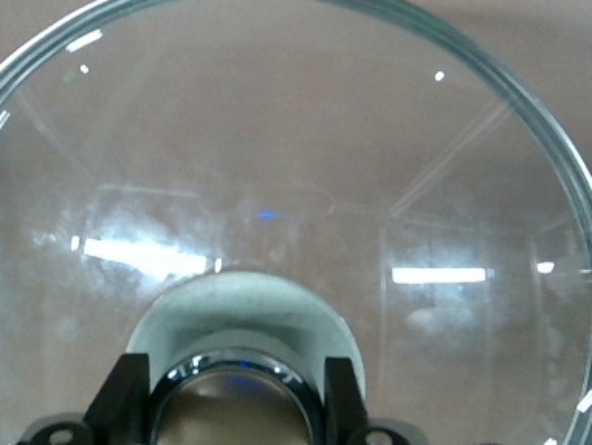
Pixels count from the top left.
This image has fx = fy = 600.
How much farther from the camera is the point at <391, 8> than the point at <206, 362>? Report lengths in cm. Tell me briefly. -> Around 4.4 cm deeper.
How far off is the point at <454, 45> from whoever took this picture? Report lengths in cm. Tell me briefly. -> It's 18.5 cm away.
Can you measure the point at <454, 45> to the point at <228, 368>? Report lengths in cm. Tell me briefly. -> The distance is about 11.9 cm.
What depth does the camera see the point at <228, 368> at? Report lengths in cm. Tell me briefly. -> 13.8 cm from the camera.
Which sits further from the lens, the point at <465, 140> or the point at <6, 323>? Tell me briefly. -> It's the point at <465, 140>.
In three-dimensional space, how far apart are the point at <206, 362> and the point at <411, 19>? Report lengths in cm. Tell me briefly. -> Somewhere around 11.9 cm.
